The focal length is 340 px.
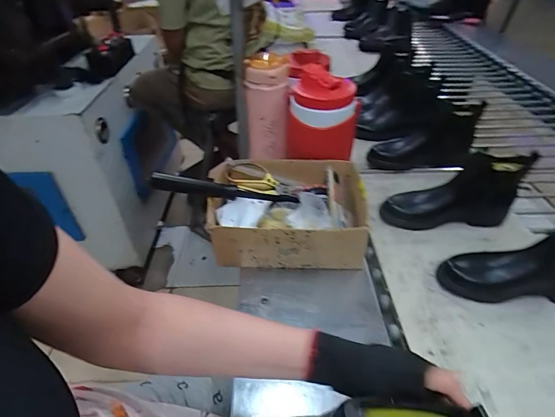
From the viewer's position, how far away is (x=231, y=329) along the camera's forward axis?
33.5 centimetres

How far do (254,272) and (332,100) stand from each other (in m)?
0.36

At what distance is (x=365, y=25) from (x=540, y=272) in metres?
1.50

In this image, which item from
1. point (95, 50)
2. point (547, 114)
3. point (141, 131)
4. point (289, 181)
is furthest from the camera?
point (141, 131)

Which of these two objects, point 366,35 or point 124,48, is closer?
point 124,48

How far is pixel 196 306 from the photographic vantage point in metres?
0.35

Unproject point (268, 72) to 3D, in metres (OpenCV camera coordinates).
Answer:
(-0.018, -0.266, 0.668)

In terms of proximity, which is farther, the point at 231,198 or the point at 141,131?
the point at 141,131

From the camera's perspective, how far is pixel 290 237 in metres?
0.55

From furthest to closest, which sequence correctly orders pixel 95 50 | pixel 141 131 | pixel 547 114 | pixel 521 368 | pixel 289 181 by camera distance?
pixel 141 131 → pixel 95 50 → pixel 547 114 → pixel 289 181 → pixel 521 368

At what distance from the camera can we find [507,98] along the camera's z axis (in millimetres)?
1168

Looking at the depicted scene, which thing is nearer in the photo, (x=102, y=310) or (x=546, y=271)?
(x=102, y=310)

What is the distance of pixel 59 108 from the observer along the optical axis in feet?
3.48

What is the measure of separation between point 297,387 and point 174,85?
1051 mm

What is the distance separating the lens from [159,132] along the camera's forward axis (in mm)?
1556

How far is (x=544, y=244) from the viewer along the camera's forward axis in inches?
21.10

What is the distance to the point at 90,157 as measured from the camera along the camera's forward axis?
1105 mm

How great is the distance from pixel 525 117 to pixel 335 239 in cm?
92.1

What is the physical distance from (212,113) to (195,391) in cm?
91.2

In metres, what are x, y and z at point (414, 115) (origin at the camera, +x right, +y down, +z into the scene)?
(0.368, -0.250, 0.920)

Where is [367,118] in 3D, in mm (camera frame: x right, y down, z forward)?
(266, -266, 1011)

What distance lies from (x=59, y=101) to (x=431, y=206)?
3.698 feet

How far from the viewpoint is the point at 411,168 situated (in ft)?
2.86
